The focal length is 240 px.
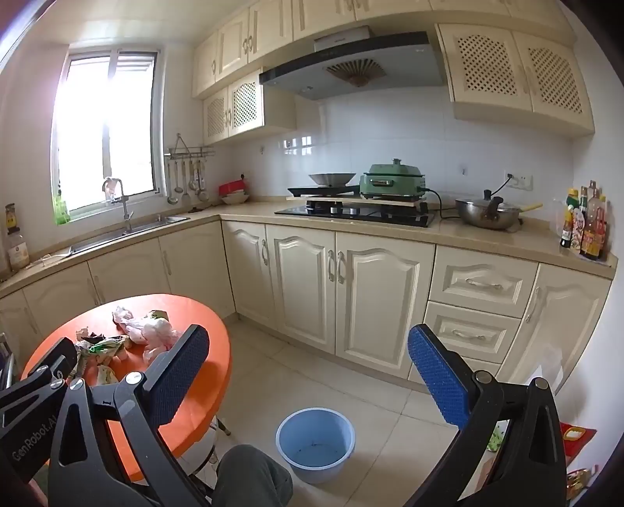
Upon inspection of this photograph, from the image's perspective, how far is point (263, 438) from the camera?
0.775 m

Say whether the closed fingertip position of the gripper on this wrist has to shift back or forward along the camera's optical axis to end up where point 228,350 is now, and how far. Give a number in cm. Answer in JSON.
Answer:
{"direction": "forward", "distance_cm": 24.6}

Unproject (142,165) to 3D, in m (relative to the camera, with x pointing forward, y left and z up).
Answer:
(1.416, 1.260, 0.692)

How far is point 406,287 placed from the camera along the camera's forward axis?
2.748ft

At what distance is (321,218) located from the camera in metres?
1.008

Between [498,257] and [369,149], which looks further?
[369,149]

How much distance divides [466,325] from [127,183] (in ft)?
7.128

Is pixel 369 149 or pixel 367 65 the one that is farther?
pixel 369 149

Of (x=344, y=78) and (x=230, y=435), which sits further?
(x=344, y=78)

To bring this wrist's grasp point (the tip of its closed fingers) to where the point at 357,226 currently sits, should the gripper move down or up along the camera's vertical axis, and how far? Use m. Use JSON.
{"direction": "up", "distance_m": 0.150}

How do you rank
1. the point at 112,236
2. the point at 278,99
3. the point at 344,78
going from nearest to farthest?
1. the point at 344,78
2. the point at 112,236
3. the point at 278,99

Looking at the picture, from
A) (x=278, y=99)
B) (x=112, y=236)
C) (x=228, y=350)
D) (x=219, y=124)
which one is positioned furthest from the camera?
(x=219, y=124)

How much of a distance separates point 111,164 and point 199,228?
942 millimetres

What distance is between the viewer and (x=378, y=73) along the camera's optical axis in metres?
0.899

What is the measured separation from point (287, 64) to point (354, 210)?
2.764 ft

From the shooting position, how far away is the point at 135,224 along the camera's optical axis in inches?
52.72

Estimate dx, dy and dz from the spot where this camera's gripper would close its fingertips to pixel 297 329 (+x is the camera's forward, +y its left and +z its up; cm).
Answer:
(115.1, 5.7, -36.4)

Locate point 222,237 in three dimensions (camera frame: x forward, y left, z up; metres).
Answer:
(1.408, 0.522, 0.117)

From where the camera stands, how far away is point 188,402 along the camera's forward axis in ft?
0.847

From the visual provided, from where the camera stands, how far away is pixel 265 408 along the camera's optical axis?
937 mm

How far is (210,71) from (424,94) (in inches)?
58.32

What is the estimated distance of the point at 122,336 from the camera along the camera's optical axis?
0.341 meters

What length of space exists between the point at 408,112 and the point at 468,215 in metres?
0.666

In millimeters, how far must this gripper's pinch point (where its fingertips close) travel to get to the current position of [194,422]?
247

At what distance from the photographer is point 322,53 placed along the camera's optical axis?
2.661ft

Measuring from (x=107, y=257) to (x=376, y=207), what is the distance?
1.349 meters

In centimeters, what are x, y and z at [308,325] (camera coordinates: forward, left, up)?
(121.1, -0.5, -35.5)
